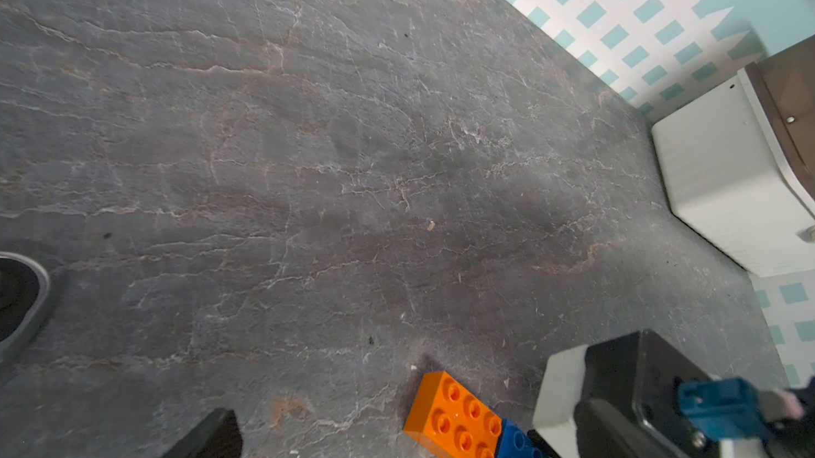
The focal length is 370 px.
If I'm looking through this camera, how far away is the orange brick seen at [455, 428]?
about 0.194 m
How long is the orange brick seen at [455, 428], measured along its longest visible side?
about 0.050 m
